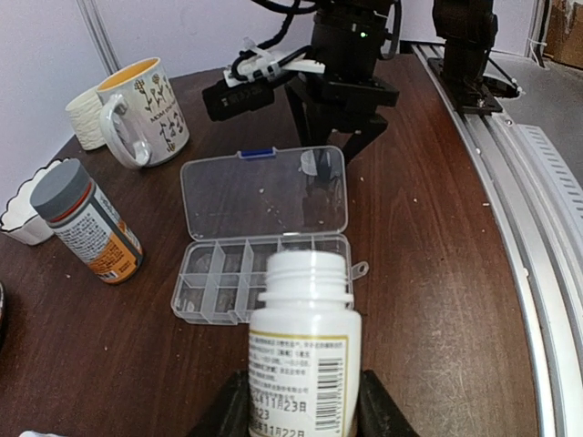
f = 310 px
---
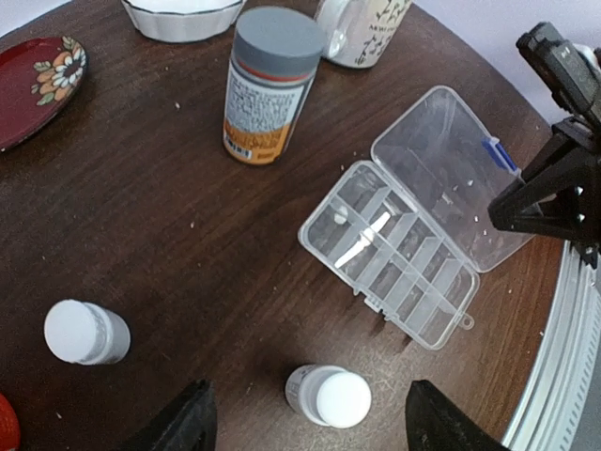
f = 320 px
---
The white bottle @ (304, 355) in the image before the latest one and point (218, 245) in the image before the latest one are 18.2 cm apart.
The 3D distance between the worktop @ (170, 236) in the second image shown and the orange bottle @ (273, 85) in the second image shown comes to 11.8 cm.
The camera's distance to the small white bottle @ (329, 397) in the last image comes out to 13.4 cm.
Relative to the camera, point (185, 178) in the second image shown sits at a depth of 21.7 cm.
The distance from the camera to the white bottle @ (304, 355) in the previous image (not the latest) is 7.2 cm.
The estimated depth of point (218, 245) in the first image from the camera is 24.0 cm.
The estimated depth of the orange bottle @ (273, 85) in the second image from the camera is 16.0 cm.
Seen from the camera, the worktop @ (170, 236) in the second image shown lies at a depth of 20.0 cm.
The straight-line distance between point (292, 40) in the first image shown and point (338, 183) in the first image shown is 51.4 cm.
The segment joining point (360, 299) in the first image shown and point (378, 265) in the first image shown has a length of 3.2 cm.
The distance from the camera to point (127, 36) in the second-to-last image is 58.1 cm.
